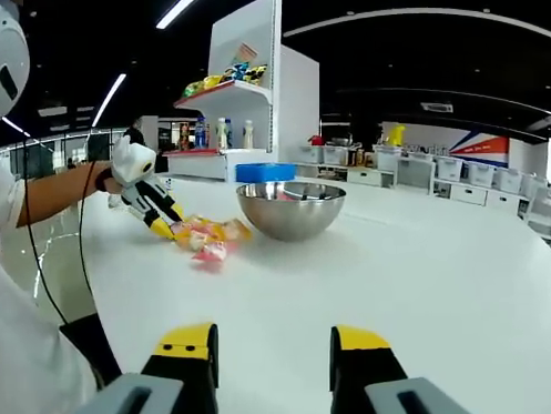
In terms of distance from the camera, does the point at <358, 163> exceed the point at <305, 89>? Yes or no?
No
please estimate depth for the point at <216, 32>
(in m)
1.51
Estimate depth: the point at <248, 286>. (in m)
0.28
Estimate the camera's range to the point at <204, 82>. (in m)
1.31
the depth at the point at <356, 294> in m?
0.25
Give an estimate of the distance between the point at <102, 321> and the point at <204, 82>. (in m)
1.48
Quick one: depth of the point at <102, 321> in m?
0.18
